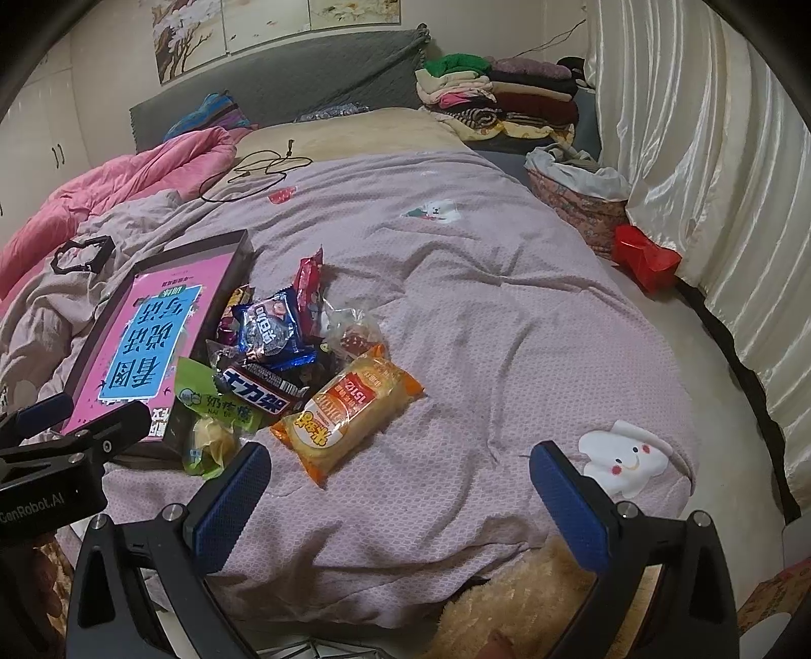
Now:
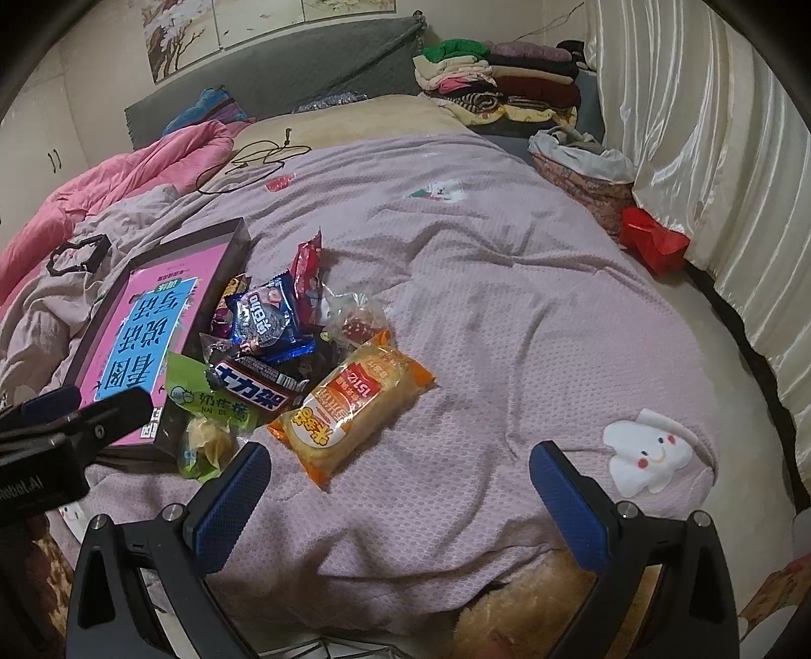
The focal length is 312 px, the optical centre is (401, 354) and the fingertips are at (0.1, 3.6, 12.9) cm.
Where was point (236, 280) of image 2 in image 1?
[240, 290]
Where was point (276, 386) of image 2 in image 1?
[279, 391]
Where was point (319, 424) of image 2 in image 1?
[318, 426]
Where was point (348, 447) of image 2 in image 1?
[345, 448]
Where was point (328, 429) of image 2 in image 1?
[327, 431]
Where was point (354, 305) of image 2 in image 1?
[352, 320]
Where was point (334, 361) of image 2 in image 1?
[332, 370]
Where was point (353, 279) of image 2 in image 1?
[351, 295]
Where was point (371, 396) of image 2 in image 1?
[366, 402]
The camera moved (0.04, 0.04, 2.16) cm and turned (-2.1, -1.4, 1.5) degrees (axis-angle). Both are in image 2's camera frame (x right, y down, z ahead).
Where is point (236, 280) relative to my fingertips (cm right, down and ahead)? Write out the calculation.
Same point in image 1: (240, 290)
Lens distortion: too large to triangulate
Depth ≈ 28.3 cm
Right of the camera ≈ -17.0 cm
Down from the camera ≈ -7.7 cm
From the fingertips = (right, down, depth) - fingertips = (-17.0, -7.7, 28.3) - (0.1, 3.6, 12.9) = (-17.1, -11.3, 15.4) cm
Between the fingers? no
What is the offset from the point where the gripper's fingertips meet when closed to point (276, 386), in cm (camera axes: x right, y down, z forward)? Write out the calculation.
Same point in image 1: (279, 391)
Lens distortion: small
With the camera's turn undone = (279, 391) rotated by (2.1, 1.4, -1.5) degrees = (289, 382)
Shift in x = 289 - 276 = 13 px
Pixels from centre = 289 - 401 = -112 px
Depth = (focal length × move right - pixels from centre × move ahead) / shift = (312 × 0.04 - (-112) × 2.16) / 13 = (12.48 - (-241.92)) / 13 = 254.4 / 13 = 19.6 cm
Right of the camera ≈ -8.3 cm
Down from the camera ≈ 2.1 cm
From the fingertips = (right, down, depth) - fingertips = (-8.3, 2.1, 19.6) - (0.1, 3.6, 12.9) = (-8.4, -1.5, 6.7) cm
Between the fingers? no
